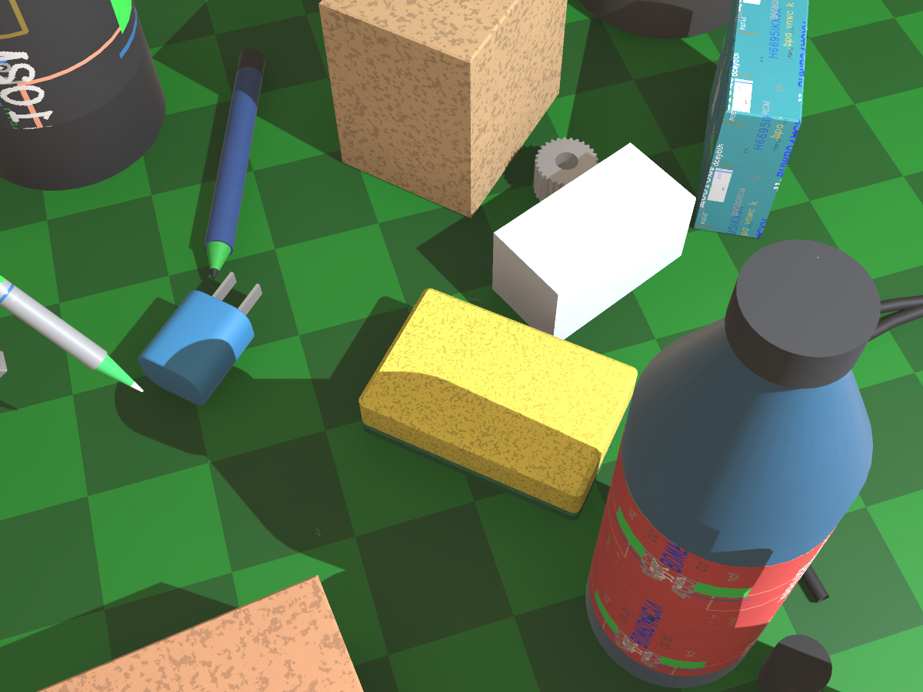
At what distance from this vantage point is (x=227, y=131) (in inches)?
19.91

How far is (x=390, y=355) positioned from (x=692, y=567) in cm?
16.8

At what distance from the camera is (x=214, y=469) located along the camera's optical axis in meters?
0.429

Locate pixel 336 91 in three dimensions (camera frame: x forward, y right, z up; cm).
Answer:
(46.9, -5.2, 10.6)

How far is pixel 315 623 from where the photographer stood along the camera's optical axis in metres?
0.328

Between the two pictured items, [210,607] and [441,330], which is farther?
[441,330]

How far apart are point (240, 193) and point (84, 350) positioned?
15.0cm

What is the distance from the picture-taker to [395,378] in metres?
0.421

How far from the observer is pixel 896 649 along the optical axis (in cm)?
39.0

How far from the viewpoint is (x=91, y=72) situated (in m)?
0.460

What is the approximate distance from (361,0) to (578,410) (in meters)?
0.177

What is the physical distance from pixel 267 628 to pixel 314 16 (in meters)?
0.340

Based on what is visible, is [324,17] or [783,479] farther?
[324,17]

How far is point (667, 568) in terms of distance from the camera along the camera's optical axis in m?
0.304

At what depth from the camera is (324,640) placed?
0.325m

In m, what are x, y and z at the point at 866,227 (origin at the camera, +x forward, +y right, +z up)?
(0.487, 0.176, 0.052)

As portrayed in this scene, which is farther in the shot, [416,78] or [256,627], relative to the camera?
[416,78]
